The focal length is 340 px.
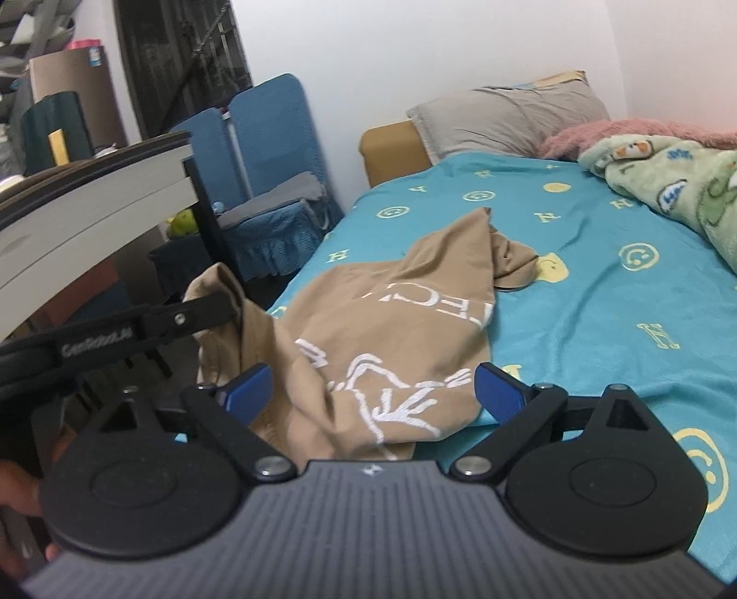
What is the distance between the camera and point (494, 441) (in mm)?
64

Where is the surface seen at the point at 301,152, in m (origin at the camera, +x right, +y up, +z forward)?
(-0.311, 0.561, 1.347)

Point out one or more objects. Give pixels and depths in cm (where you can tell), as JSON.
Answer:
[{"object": "sweatshirt", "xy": [392, 323]}, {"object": "white table", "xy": [92, 208], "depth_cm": 49.0}]

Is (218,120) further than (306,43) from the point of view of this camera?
Yes

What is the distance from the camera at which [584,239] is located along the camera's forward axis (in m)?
0.475

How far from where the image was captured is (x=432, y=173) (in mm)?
987

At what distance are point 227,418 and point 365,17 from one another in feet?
4.744

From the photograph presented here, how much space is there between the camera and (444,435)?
203 millimetres

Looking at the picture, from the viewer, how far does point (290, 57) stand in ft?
3.866

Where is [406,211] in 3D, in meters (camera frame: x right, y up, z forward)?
(0.071, 0.168, 0.763)

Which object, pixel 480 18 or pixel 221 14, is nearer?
pixel 480 18

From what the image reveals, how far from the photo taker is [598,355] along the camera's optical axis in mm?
267

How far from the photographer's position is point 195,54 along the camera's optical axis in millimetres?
1285

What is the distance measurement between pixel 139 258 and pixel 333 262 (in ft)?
4.179

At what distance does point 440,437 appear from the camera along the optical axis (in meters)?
0.200

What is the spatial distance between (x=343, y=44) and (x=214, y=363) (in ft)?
4.484

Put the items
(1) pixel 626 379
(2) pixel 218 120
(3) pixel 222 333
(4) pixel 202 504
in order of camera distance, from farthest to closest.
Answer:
(2) pixel 218 120
(1) pixel 626 379
(3) pixel 222 333
(4) pixel 202 504

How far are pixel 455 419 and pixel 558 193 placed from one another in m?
0.663
